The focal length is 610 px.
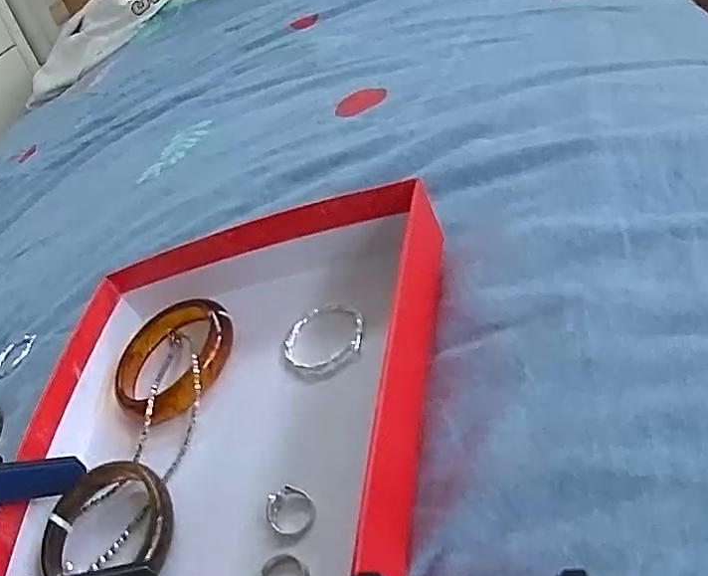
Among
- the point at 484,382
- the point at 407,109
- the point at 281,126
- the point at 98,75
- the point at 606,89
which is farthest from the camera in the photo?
the point at 98,75

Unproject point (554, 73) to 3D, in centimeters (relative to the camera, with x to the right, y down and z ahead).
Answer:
(13.6, -16.2, 41.0)

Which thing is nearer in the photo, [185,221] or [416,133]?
[416,133]

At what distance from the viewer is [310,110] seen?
1.699 ft

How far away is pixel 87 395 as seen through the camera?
0.320m

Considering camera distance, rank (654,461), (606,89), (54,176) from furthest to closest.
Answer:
(54,176) → (606,89) → (654,461)

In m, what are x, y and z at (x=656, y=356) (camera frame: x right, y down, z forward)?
(0.108, 0.022, 0.199)

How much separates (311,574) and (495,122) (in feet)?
0.949

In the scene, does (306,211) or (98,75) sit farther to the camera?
(98,75)

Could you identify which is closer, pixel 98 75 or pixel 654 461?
pixel 654 461

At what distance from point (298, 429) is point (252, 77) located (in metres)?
0.532

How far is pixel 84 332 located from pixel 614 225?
285 millimetres

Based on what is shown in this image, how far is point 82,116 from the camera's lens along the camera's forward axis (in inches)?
37.52

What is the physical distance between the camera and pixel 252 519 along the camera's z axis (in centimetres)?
22.4

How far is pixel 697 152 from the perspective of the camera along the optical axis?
0.292 meters

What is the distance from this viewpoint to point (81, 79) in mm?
1329

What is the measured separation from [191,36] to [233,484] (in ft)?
3.381

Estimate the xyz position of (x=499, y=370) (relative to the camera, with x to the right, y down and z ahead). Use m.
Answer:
(0.054, 0.030, 0.219)

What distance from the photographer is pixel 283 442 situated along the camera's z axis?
24.6 cm

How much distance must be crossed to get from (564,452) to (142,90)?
0.879 meters

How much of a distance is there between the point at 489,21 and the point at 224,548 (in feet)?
1.770

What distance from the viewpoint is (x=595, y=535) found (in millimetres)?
160

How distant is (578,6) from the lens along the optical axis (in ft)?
1.810
